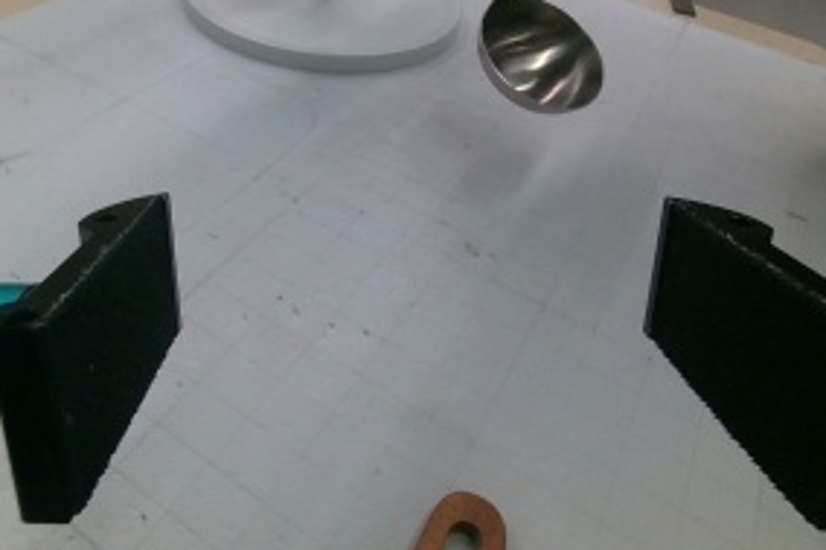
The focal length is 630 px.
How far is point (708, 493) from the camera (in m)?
0.223
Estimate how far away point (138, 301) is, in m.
0.087
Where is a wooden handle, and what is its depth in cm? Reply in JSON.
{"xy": [466, 513], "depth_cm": 20.4}
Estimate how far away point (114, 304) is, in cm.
8.0
